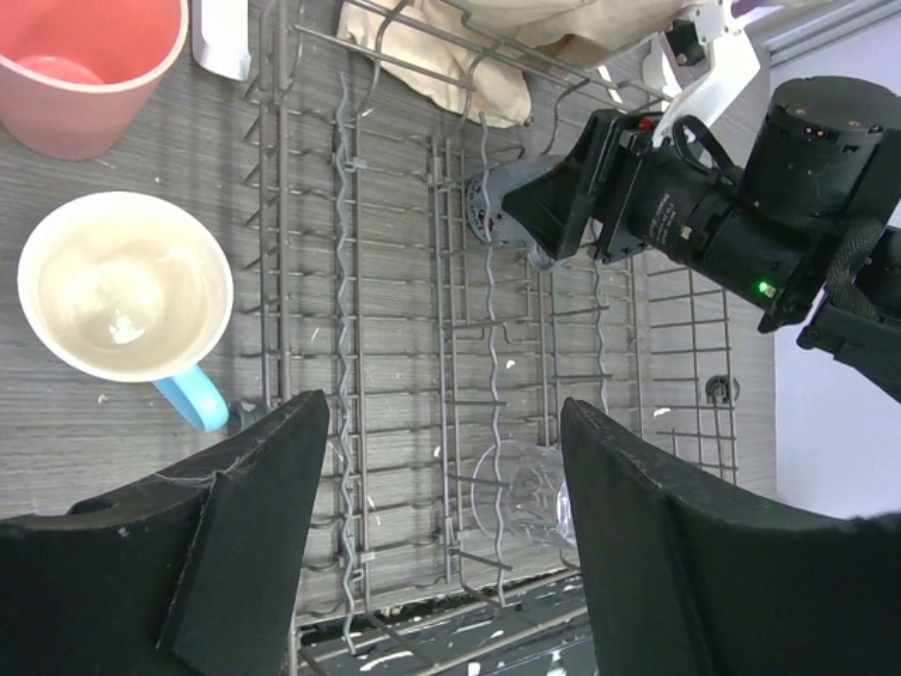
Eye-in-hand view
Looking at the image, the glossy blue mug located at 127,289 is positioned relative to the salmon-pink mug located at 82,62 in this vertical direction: down.
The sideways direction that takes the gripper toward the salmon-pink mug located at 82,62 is left.
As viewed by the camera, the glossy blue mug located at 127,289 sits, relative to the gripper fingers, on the left.
